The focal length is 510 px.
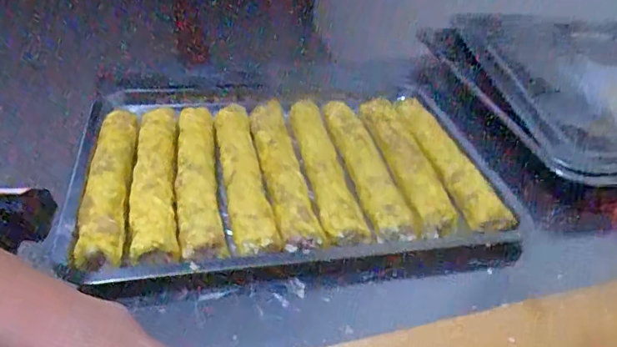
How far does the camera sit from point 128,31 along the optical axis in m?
0.593

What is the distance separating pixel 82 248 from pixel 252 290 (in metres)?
0.140

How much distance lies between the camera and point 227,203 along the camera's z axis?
0.478 meters

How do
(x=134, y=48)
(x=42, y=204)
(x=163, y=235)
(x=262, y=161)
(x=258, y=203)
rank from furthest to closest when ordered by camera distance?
(x=134, y=48), (x=262, y=161), (x=258, y=203), (x=163, y=235), (x=42, y=204)

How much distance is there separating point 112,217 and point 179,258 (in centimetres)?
7.4

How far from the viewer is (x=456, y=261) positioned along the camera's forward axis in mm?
460

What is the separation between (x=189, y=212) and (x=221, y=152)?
105mm

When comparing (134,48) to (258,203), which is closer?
(258,203)

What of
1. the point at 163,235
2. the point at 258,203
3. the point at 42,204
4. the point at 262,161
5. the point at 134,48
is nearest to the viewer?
the point at 42,204

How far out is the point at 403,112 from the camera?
0.572m

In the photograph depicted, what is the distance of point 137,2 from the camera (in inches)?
21.88

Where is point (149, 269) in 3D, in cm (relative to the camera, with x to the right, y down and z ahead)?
(-12.5, 7.6, 40.2)

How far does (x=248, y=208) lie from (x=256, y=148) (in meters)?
0.102

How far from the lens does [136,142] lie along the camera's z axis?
0.527 m

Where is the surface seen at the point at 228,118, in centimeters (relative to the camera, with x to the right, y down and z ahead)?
(-9.2, -6.2, 58.3)

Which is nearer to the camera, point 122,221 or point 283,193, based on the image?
point 122,221

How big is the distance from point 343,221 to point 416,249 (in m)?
0.069

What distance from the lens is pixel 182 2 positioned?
1.671ft

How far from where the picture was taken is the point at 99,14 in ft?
1.897

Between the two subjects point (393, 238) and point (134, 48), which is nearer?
point (393, 238)

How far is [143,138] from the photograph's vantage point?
1.761 feet

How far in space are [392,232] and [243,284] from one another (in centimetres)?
14.8

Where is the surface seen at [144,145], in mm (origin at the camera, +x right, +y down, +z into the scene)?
(-169, -29, 525)
